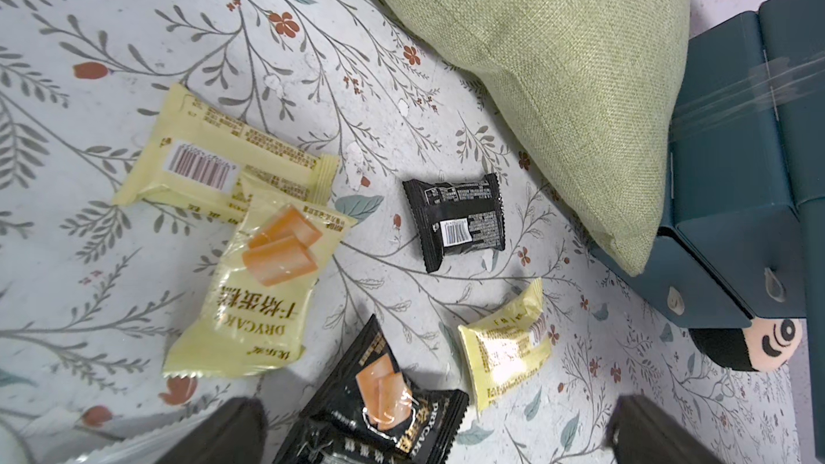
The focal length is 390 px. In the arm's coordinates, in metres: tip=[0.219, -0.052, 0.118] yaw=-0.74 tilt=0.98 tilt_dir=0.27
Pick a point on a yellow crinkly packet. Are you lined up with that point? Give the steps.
Yellow crinkly packet: at (245, 333)
Where the gripper would land, going straight down: (293, 376)
Error right in the picture ≈ -0.028 m
Error up in the picture ≈ 0.018 m
Picture right, in the arm's axes = (cos(yaw), sin(yaw)) = (cos(-0.74), sin(-0.74)) = (0.738, -0.674)
Picture up, in the arm's axes = (-sin(yaw), cos(yaw)) = (0.674, 0.738)
Move = error right · picture right + error up · picture up = -0.028 · (0.738, -0.674) + 0.018 · (0.674, 0.738) = (-0.009, 0.032) m
Target = tip + move = (0.219, -0.052) + (-0.009, 0.032) = (0.210, -0.020) m
Distance to move = √((-0.009)² + 0.032²) = 0.033 m
Lined up (within 0.02 m)? 0.033 ≥ 0.02, so no
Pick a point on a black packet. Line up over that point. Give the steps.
Black packet: at (457, 210)
Where the gripper would land, going straight down: (293, 376)
Error right in the picture ≈ 0.086 m
Error up in the picture ≈ 0.087 m
Picture right, in the arm's axes = (cos(yaw), sin(yaw)) = (cos(-0.74), sin(-0.74)) = (0.738, -0.674)
Picture up, in the arm's axes = (-sin(yaw), cos(yaw)) = (0.674, 0.738)
Move = error right · picture right + error up · picture up = 0.086 · (0.738, -0.674) + 0.087 · (0.674, 0.738) = (0.122, 0.006) m
Target = tip + move = (0.219, -0.052) + (0.122, 0.006) = (0.341, -0.046) m
Distance to move = √(0.122² + 0.006²) = 0.122 m
Lined up to begin with (within 0.02 m)? 0.122 ≥ 0.02, so no
